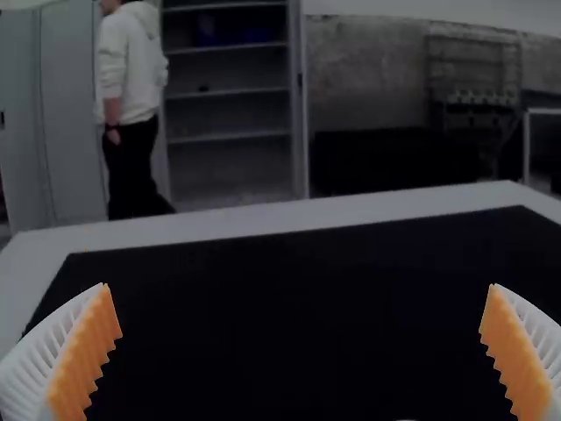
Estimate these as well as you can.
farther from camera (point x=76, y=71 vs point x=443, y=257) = point x=76, y=71
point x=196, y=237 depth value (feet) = 3
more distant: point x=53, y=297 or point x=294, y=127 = point x=294, y=127
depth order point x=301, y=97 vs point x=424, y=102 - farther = point x=424, y=102
